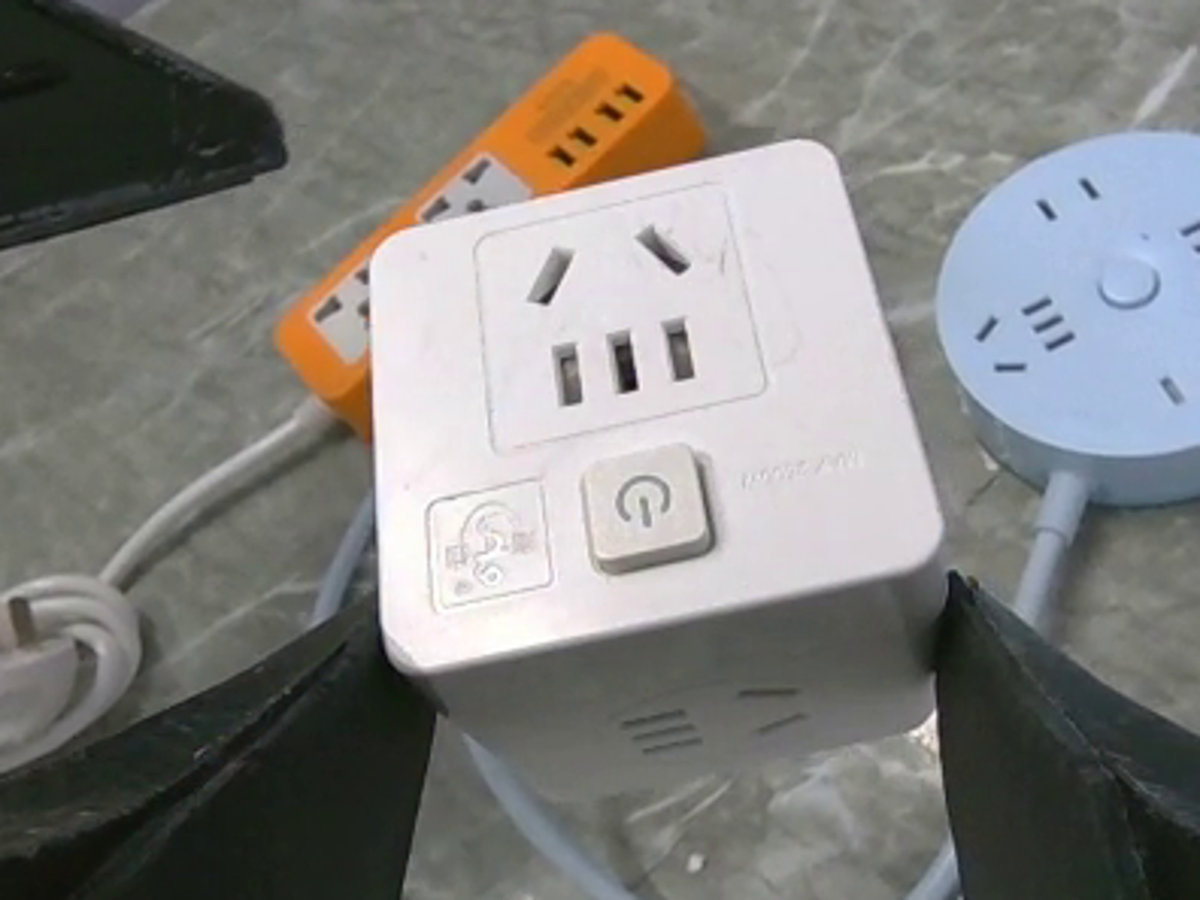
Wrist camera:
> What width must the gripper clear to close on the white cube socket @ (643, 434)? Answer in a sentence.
The real width of the white cube socket @ (643, 434) is roughly 5.8 cm.
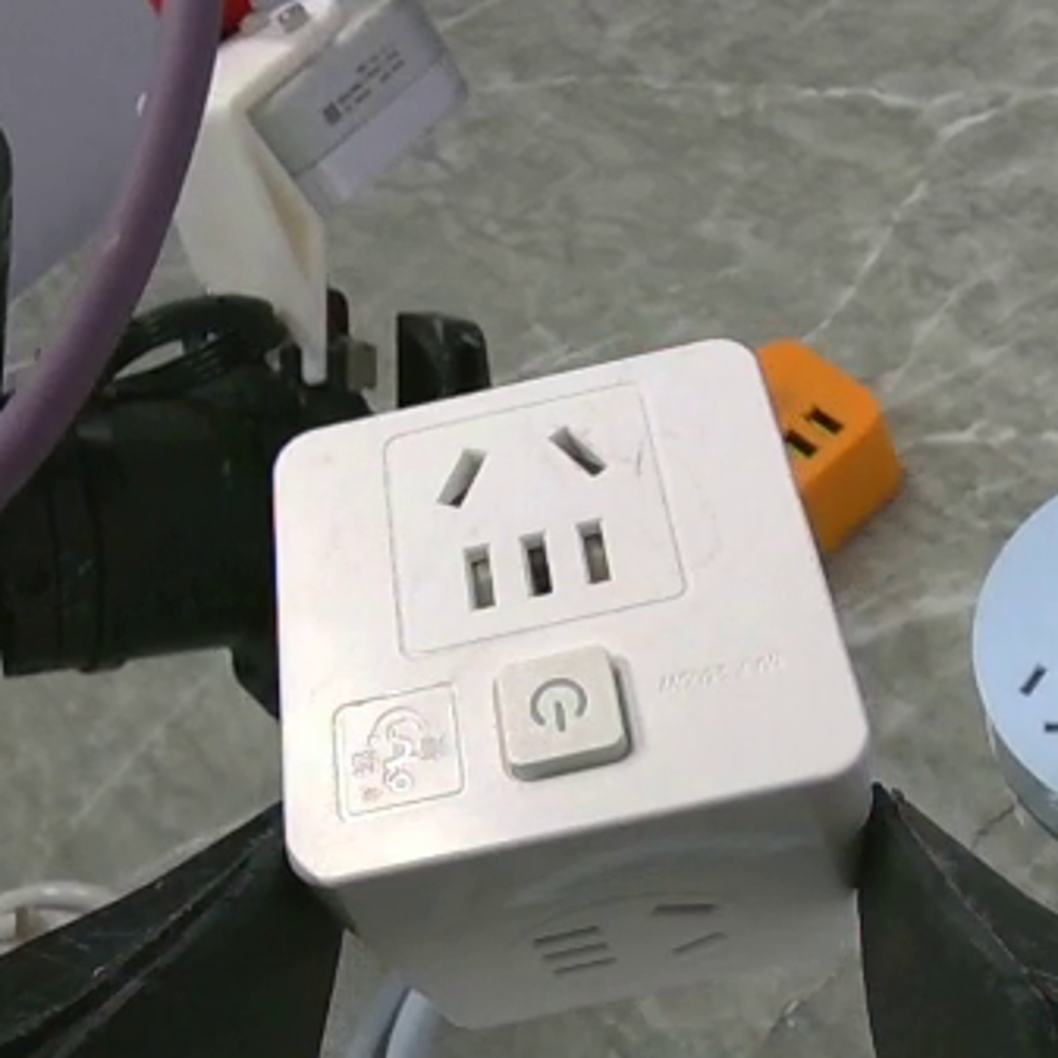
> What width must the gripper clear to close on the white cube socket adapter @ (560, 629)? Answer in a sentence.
The real width of the white cube socket adapter @ (560, 629) is roughly 5.8 cm.
